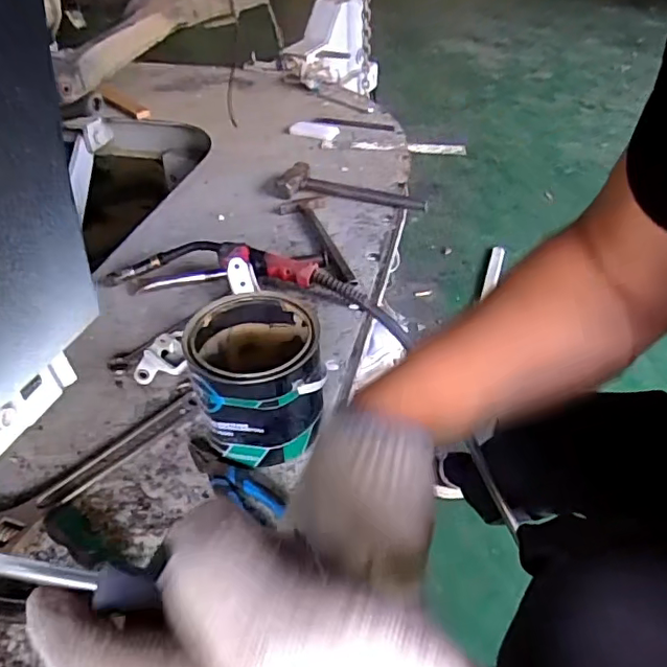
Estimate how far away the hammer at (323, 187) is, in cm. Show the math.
Edges: (274, 185), (424, 201)
Actual span across the view ~ 31.8 cm
Span in the image = sqrt((424 - 274)**2 + (201 - 185)**2) = 151 px
Focal length ~ 580 px
Depth = focal length * actual span / span in the image = 580 * 31.8 / 151 = 122.1 cm
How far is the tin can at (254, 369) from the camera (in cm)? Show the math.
Edges: (254, 292), (254, 467)
Actual span across the view ~ 21.7 cm
Span in the image = 467 - 292 = 175 px
Depth = focal length * actual span / span in the image = 580 * 21.7 / 175 = 71.9 cm
